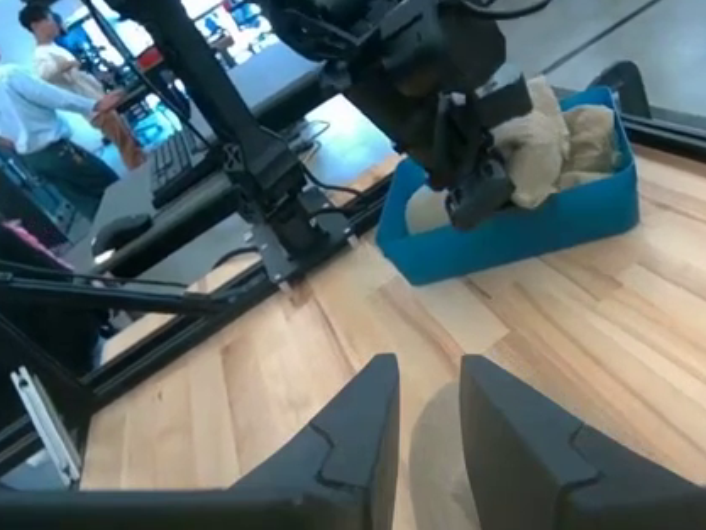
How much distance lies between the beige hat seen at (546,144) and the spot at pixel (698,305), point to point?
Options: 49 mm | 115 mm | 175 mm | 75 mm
175 mm
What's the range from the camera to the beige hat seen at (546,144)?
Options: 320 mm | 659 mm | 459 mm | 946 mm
459 mm
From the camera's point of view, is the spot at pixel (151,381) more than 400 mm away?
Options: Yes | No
Yes
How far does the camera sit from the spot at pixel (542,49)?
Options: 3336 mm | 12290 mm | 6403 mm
3336 mm
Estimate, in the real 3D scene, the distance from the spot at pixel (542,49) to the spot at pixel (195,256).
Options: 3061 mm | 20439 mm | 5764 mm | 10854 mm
3061 mm
